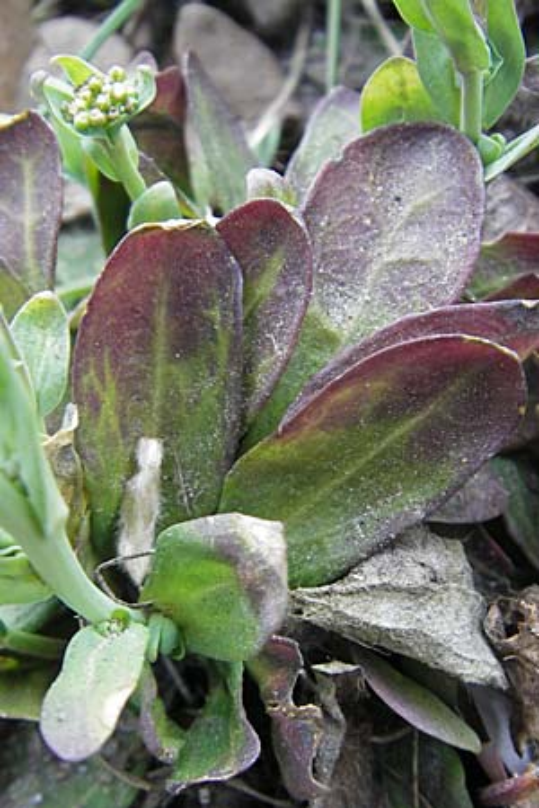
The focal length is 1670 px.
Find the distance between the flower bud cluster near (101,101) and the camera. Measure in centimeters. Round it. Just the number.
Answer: 22
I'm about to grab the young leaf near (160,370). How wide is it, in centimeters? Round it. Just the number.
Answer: 2
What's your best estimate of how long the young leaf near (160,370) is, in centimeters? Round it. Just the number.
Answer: 4
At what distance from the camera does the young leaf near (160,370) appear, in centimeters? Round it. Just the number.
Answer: 22
